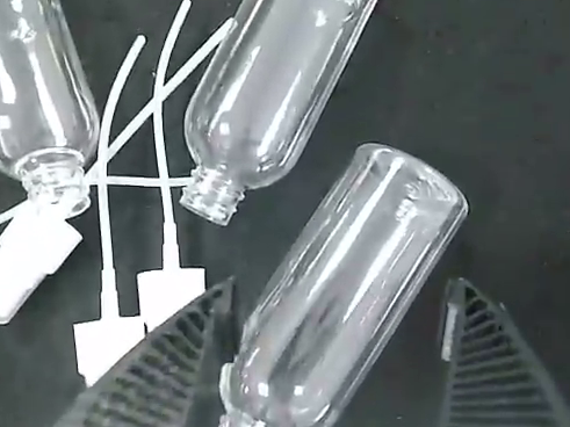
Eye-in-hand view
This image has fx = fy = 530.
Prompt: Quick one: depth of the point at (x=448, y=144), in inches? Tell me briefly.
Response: The point at (x=448, y=144) is at a depth of 7.7 in.

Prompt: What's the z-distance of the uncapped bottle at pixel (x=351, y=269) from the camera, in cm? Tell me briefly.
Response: From the lens, the uncapped bottle at pixel (x=351, y=269) is about 15.7 cm away.

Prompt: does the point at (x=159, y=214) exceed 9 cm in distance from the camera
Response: yes

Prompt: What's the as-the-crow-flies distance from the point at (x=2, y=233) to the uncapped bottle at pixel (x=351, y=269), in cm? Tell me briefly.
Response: Between the point at (x=2, y=233) and the uncapped bottle at pixel (x=351, y=269), the distance is 12.1 cm.

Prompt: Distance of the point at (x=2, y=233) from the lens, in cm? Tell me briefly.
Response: The distance between the lens and the point at (x=2, y=233) is 18.3 cm.

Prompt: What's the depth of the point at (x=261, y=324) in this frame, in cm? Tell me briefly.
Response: Looking through the camera, the point at (x=261, y=324) is about 15.8 cm away.

